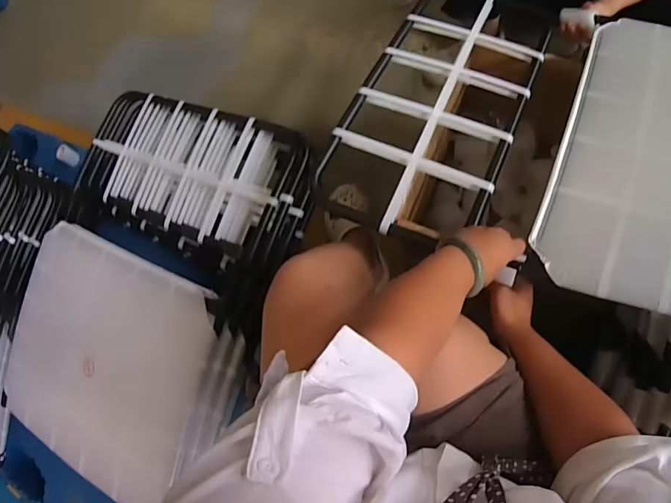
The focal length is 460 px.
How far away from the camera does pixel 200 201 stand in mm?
876

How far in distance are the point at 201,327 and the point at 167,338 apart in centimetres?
7.5

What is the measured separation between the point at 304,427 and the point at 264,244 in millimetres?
601

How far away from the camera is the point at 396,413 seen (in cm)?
32.0

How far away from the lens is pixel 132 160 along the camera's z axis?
0.945 metres

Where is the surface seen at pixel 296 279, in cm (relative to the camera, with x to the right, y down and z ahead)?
(-4.6, 3.2, 52.7)

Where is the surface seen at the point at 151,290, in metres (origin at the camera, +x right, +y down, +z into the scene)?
(-0.346, 0.073, 0.799)

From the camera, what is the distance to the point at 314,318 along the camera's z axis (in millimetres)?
492

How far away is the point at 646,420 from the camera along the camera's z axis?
469 millimetres

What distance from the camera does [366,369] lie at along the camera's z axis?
0.313 m

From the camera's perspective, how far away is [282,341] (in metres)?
0.509

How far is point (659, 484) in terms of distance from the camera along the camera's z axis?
263 mm

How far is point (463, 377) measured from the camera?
46.2cm

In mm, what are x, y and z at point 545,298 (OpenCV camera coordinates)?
(396, 93, 800)
